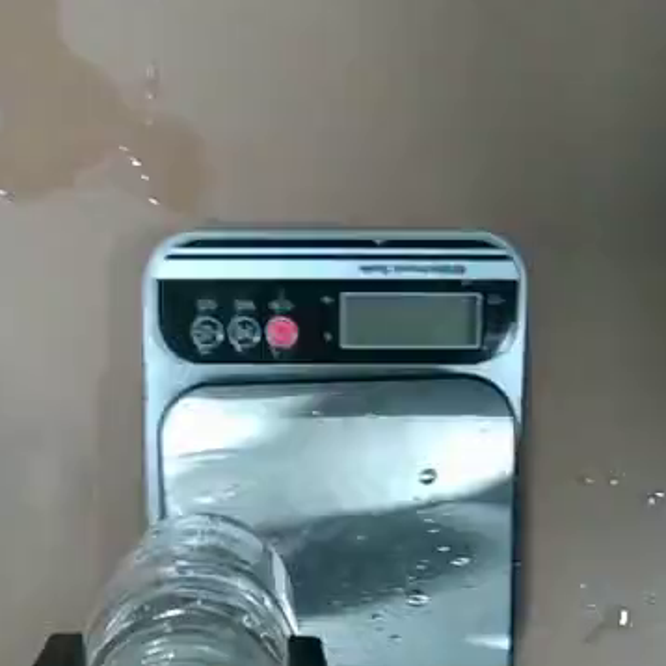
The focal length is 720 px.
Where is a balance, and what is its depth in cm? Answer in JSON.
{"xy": [335, 482], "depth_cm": 27.3}
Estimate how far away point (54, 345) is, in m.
0.301
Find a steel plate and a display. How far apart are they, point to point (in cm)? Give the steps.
Steel plate: at (391, 519), depth: about 27.4 cm
Display: at (412, 320), depth: about 27.9 cm
Offset in the image plane: about 7.7 cm
Depth offset = 27.9 - 27.4 = 0.5 cm
Distance = sqrt(offset in the image plane^2 + depth offset^2) = sqrt(7.7^2 + 0.5^2) = 7.7 cm
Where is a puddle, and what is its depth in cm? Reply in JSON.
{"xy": [66, 119], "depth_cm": 29.0}
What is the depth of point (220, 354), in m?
0.279
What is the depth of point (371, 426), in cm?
27.1
